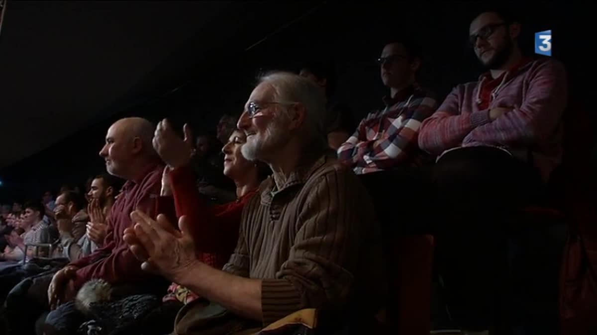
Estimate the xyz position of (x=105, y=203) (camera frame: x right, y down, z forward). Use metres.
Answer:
(-0.89, 0.17, 2.83)

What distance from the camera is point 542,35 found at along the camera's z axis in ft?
7.23

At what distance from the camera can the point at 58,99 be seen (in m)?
4.51

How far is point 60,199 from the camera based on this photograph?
349cm

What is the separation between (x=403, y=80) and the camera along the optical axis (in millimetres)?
2025

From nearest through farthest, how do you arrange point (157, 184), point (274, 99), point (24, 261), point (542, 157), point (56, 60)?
point (274, 99), point (542, 157), point (157, 184), point (24, 261), point (56, 60)

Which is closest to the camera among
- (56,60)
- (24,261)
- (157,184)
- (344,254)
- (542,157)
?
(344,254)

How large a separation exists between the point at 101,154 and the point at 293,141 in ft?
3.54

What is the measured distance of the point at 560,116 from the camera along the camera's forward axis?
5.21 ft

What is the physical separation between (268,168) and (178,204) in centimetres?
49

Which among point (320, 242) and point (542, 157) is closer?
point (320, 242)

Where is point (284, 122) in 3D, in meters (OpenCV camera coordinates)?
(-0.03, -0.10, 1.29)

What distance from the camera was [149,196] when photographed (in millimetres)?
1932

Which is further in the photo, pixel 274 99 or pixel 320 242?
pixel 274 99

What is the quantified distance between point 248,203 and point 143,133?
0.90 m

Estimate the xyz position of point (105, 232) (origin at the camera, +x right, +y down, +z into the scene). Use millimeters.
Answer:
(-701, 238, 2232)

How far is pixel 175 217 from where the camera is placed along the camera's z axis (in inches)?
60.6

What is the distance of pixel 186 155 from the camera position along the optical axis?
55.9 inches

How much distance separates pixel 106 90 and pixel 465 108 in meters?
3.19

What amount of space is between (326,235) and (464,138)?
74cm

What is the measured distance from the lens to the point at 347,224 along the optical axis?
1095 millimetres

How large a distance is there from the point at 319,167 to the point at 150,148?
3.50 ft

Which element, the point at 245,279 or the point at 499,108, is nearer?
the point at 245,279
